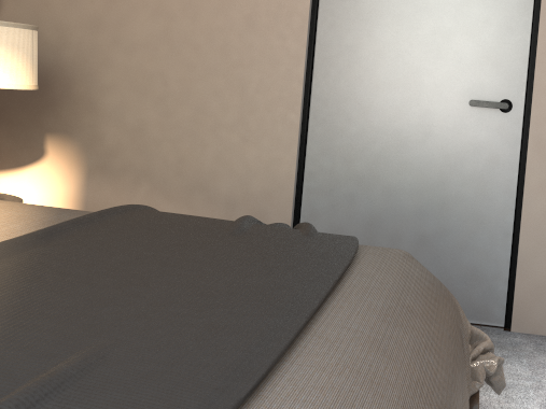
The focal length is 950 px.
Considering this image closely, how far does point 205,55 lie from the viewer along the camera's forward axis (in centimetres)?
424

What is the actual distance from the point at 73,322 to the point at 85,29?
3173 mm

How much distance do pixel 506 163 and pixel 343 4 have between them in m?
1.00

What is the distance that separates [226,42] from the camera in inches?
166

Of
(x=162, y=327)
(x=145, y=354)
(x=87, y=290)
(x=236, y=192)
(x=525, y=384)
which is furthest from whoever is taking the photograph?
(x=236, y=192)

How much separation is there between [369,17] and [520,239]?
117cm

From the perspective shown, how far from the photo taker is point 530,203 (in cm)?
398

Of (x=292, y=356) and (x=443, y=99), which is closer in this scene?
(x=292, y=356)

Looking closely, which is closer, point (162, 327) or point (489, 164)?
point (162, 327)

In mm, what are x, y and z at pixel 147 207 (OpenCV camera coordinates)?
(-324, 4, 2526)

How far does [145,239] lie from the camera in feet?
6.64

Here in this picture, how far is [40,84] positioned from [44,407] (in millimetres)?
3516

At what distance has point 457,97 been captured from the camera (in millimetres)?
4048

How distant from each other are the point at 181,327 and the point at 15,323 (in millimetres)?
224

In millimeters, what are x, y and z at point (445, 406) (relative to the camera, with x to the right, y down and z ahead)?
(281, 328, 1561)

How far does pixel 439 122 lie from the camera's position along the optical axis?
4.08m

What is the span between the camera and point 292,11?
162 inches

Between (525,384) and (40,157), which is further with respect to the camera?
(40,157)

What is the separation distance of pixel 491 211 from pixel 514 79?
585 millimetres

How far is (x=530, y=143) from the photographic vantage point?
3.94 m

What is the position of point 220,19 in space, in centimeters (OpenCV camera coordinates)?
(-23, -82, 420)

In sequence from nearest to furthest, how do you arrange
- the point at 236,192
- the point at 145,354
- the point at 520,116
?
the point at 145,354 < the point at 520,116 < the point at 236,192

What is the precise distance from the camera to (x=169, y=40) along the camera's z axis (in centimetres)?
427
